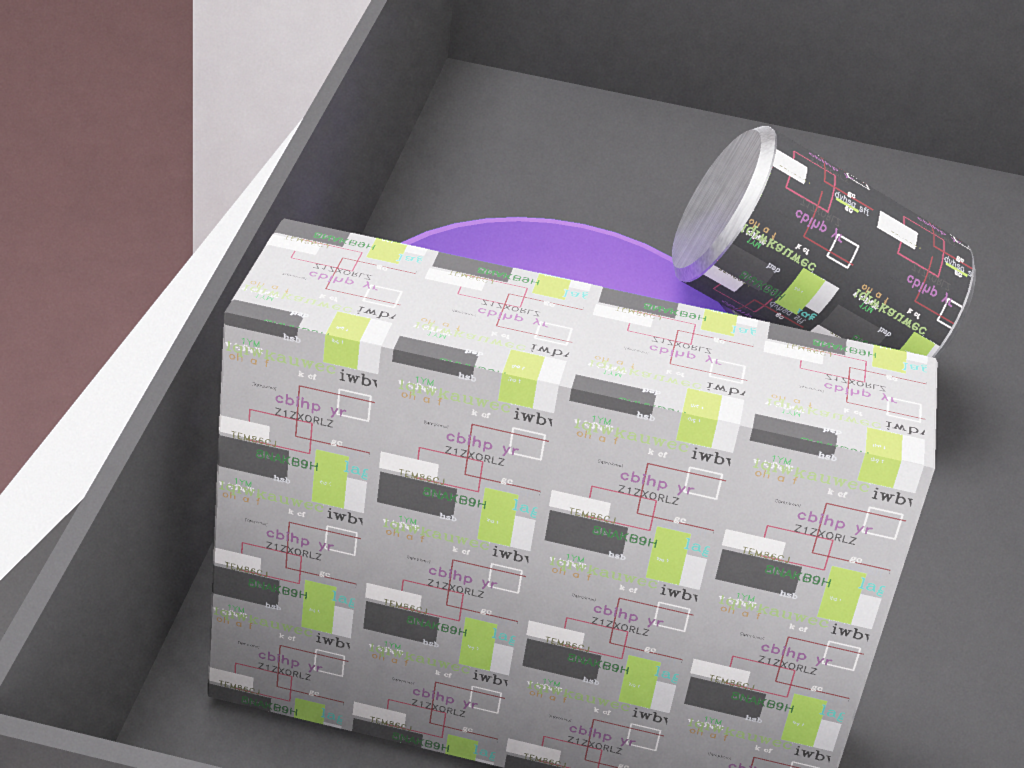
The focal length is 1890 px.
proximity winner the can near (820, 250) vs the box near (552, 512)	The box.
pixel (672, 746) distance from lens	64 centimeters.
pixel (17, 49) depth value	275 centimeters.
pixel (658, 172) or pixel (281, 538) farther away	Pixel (658, 172).
camera range to pixel (126, 470)	60 centimeters.
